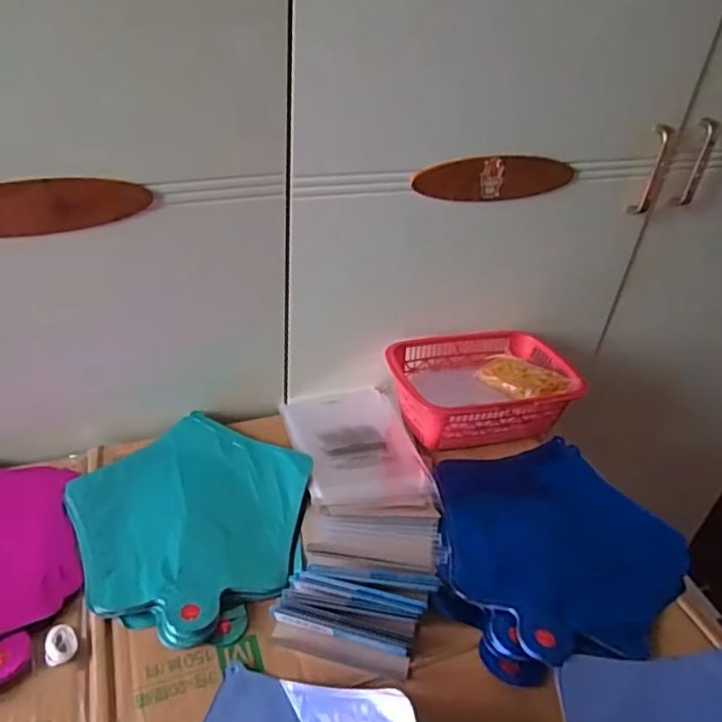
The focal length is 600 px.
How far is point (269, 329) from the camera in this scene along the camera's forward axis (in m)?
0.739

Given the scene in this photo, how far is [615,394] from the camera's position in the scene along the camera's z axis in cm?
140.2

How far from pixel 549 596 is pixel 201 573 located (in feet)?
1.034

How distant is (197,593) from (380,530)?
178mm

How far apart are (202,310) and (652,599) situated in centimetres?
58.0

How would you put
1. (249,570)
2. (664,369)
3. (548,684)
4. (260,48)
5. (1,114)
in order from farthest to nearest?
(664,369) → (260,48) → (1,114) → (249,570) → (548,684)

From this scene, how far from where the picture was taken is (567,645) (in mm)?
506

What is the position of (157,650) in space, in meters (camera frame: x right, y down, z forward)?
(-0.166, 0.234, 0.482)

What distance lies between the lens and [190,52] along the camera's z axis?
69.3cm

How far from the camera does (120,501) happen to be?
590mm

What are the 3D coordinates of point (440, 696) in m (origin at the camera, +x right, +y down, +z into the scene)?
(0.061, 0.261, 0.479)

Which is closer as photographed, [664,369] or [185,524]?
[185,524]

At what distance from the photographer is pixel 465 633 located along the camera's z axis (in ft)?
1.712

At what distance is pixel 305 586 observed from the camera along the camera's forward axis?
1.701 feet

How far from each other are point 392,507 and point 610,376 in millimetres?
960

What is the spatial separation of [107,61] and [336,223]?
1.059 feet

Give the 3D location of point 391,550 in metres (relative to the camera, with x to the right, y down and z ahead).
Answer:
(0.027, 0.178, 0.571)

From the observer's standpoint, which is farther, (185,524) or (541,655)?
(185,524)

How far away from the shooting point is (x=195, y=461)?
643 mm

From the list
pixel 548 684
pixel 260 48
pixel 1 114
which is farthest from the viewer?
pixel 260 48

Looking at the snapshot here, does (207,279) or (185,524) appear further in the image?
(207,279)

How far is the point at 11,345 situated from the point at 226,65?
41.0cm

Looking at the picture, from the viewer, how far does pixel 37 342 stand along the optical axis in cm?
61.2
